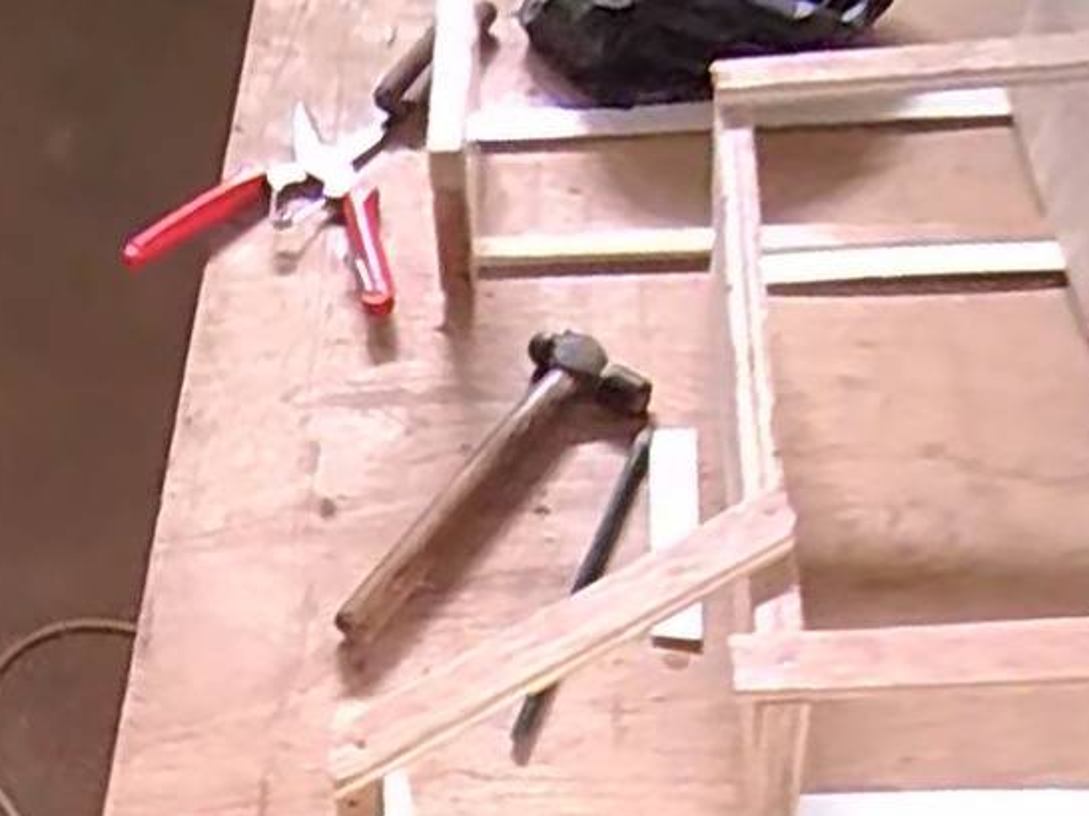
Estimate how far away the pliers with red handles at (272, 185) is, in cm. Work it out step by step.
Edge pixels: (121, 251), (386, 251)
Physical size ≈ 14.4 cm
Apparent size = 386 - 121 = 265 px
Focal length ≈ 1330 px
Distance from the camera = focal length * physical size / apparent size = 1330 * 14.4 / 265 = 72.3 cm
